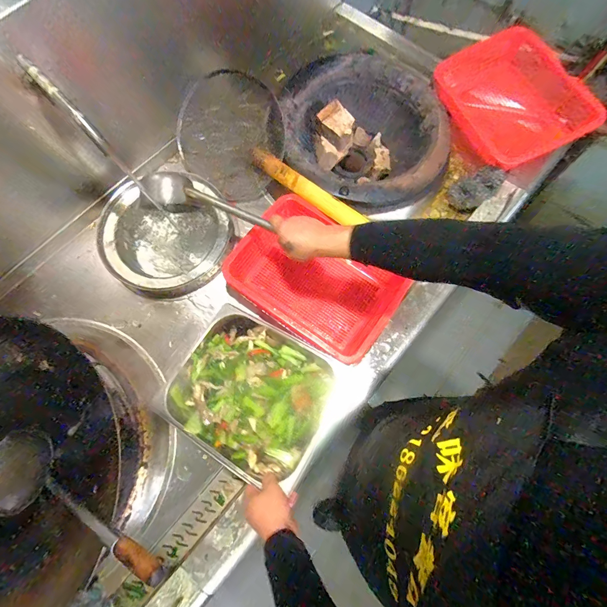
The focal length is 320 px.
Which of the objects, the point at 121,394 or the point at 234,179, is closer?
the point at 121,394

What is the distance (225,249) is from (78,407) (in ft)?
1.46

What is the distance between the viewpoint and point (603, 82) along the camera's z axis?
1.24 meters

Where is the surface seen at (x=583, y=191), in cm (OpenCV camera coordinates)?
(114.7, -45.9, 131.1)

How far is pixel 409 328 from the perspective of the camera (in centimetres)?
70.8

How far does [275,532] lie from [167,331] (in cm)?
48.0

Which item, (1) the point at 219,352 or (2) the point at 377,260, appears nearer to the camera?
(2) the point at 377,260

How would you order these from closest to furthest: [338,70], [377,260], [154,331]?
[377,260] → [154,331] → [338,70]

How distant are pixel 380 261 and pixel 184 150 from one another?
2.153 feet

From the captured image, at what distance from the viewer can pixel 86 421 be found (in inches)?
24.64

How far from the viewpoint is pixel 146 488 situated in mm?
631

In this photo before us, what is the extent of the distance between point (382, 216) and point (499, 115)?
19.68 inches

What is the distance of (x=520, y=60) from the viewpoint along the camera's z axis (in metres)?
0.91

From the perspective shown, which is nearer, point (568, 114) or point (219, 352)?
point (219, 352)

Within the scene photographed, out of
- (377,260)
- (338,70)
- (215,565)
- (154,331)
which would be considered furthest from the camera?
(338,70)

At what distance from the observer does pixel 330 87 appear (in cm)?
90.4

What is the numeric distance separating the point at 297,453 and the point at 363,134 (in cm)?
88.8

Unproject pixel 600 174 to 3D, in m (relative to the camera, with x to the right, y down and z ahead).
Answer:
(1.133, -0.490, 1.220)

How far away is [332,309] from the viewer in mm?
760

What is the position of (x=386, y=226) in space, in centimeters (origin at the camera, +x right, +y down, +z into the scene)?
(12.5, -11.6, 48.4)

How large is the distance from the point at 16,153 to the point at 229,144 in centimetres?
48.6

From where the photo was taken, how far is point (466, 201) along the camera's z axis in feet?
2.69

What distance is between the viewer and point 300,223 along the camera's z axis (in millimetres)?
563
